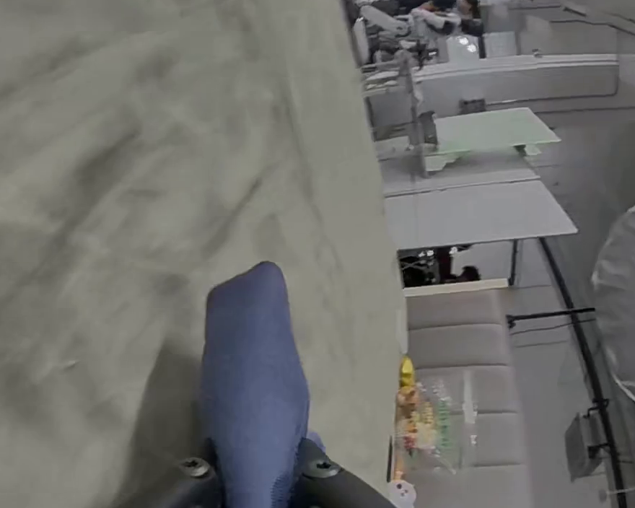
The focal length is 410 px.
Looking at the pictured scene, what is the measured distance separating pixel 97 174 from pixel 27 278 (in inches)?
1.43

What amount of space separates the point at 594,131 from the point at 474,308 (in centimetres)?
657.0

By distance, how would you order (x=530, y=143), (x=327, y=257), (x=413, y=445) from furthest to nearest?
1. (x=530, y=143)
2. (x=413, y=445)
3. (x=327, y=257)

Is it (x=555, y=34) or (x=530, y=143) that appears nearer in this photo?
(x=530, y=143)

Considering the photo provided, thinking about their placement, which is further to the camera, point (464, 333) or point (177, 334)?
point (464, 333)

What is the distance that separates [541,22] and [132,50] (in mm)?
7994

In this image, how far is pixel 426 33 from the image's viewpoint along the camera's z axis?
354.7cm

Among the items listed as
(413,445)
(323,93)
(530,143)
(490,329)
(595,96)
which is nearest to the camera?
(323,93)

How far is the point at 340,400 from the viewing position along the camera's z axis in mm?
370

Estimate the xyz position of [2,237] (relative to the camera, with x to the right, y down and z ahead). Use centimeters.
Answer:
(-6.3, -0.4, 6.6)

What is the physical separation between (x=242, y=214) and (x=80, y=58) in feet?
0.357

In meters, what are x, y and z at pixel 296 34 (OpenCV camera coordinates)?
(-0.014, -0.193, 0.331)

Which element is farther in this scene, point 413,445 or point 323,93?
point 413,445

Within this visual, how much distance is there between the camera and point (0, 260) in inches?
2.55

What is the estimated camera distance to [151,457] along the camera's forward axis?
0.344 feet

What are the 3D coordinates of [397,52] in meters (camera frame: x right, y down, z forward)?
(0.890, -2.101, 3.960)

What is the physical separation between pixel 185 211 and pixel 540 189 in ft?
12.499

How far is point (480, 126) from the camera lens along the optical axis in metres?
4.191

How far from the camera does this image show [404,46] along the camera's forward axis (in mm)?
3837

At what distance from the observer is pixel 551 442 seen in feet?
18.973

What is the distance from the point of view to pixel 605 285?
133.0 centimetres

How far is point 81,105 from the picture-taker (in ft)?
0.299

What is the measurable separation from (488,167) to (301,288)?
410.6 centimetres
